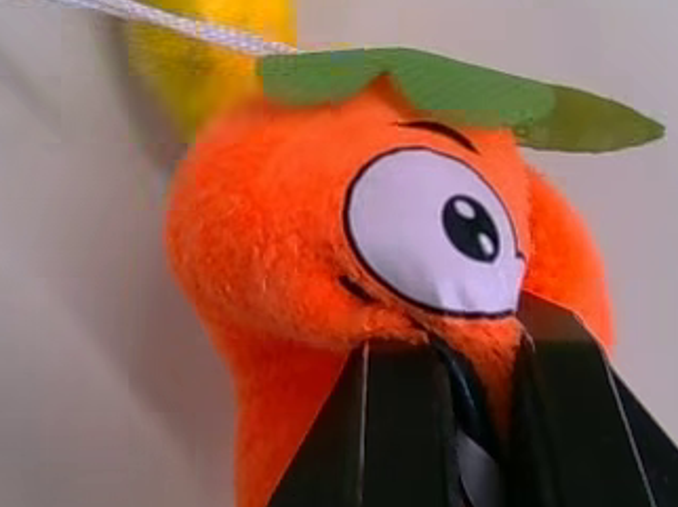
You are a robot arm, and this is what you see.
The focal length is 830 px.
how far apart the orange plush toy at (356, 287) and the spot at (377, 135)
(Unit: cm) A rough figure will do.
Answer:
2 centimeters
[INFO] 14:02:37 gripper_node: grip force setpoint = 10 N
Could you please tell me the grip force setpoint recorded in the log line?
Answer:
The grip force setpoint is 10 N.
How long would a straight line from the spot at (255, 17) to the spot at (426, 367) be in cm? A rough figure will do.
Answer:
8 centimeters
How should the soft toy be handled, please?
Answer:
Grip its body gently, avoiding the leaves.
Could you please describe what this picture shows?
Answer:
A fuzzy orange plush toy with a big cartoon eye and green leaf-like pieces on top is at the dark jaws of a gripper, with a blurry yellow object and a white cord behind it.
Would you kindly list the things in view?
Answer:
Orange plush toy, dark gripper jaws, white cord, blurry yellow object
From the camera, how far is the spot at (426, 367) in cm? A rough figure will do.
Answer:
8 centimeters
